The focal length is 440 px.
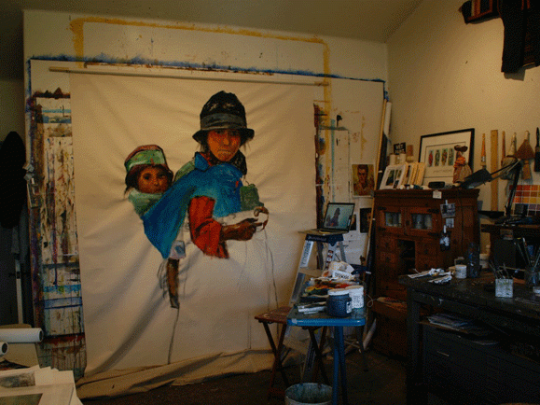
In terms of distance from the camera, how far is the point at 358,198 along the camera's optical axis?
14.2 feet

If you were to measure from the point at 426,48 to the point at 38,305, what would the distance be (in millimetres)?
3878

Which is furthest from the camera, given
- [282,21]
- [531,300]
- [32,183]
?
[282,21]

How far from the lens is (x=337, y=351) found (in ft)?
8.26

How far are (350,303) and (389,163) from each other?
7.38 ft

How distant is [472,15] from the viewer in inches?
135

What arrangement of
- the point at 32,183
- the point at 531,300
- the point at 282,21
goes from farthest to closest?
the point at 282,21
the point at 32,183
the point at 531,300

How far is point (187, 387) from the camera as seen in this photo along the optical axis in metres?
3.42

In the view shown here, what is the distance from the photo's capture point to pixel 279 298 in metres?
3.98

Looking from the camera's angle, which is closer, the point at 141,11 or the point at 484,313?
the point at 484,313

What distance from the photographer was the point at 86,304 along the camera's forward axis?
3417mm

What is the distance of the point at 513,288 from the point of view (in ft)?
8.49

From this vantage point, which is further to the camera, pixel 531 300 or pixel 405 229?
pixel 405 229

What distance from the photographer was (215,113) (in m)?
3.79

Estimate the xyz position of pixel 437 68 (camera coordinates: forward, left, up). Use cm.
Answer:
(388, -145, 116)

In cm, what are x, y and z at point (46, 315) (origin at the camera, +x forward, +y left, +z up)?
(336, 172, -87)

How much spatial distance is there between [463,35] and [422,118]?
0.76 m

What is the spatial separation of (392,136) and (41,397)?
3.90m

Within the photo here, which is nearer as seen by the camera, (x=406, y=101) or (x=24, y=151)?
(x=24, y=151)

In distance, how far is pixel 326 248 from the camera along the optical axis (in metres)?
4.12

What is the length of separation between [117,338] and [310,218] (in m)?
1.94

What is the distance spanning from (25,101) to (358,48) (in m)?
2.99

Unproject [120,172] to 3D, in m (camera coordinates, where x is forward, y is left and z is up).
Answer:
(3.52, 1.20, 0.24)
